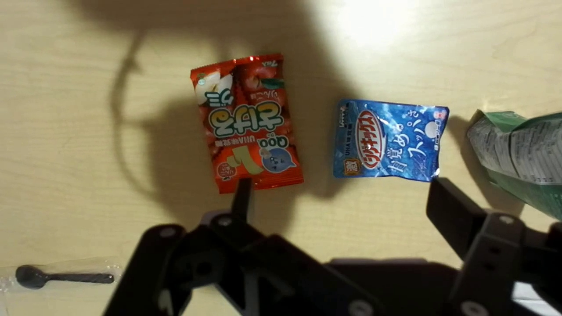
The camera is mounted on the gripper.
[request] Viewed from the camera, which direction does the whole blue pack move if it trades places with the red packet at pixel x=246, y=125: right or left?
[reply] left
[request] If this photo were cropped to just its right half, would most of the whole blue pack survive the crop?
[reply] yes
